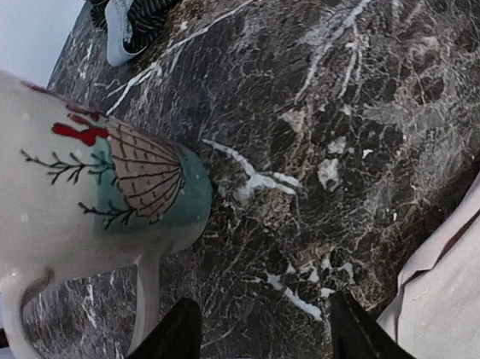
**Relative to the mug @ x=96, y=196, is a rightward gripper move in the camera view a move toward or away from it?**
away from

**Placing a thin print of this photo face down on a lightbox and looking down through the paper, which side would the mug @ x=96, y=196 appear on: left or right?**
right

